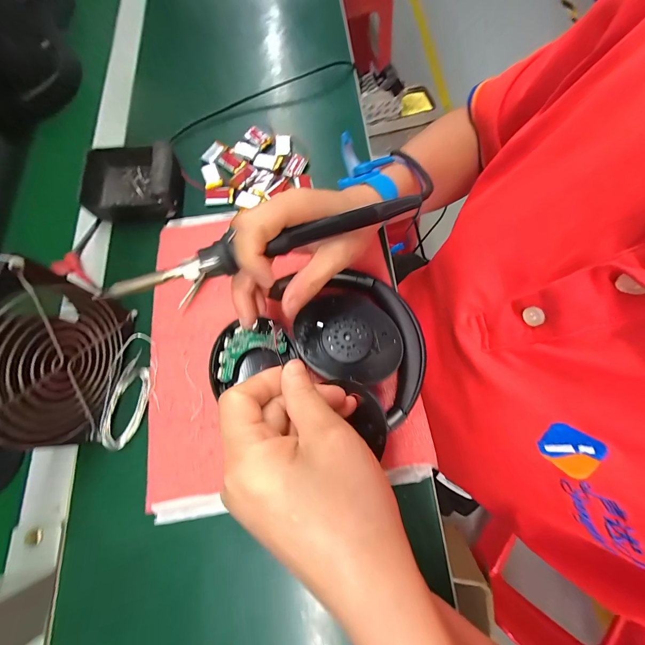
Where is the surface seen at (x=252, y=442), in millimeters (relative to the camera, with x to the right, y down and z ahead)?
(-30, 52, 129)

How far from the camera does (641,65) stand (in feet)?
0.500

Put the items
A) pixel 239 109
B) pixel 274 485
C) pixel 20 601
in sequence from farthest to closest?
1. pixel 239 109
2. pixel 20 601
3. pixel 274 485

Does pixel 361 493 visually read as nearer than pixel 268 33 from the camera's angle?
Yes

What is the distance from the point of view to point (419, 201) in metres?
0.203

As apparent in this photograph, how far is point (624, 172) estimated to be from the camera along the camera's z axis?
151mm

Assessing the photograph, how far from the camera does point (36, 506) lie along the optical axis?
0.809 ft

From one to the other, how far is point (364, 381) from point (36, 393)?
23.0 cm

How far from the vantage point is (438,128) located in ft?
0.980

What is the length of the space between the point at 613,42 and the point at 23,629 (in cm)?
53.2

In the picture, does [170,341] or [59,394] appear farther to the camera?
[170,341]

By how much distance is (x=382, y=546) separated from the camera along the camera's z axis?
0.115 metres

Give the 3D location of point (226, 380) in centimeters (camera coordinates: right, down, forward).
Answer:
(-8.1, 4.9, 25.1)

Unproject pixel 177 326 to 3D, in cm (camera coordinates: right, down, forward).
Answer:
(-13.7, 0.4, 28.2)

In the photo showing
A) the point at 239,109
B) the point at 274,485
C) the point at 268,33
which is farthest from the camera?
the point at 268,33

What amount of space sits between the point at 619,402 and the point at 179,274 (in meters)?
0.244

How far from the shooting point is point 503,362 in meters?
0.201

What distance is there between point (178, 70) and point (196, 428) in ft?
3.592

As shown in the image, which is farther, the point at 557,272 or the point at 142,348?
the point at 142,348

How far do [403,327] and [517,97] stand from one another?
0.667ft

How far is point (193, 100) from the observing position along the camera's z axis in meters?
1.002

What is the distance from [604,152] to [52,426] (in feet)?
1.278

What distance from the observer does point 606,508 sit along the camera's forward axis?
0.494 feet
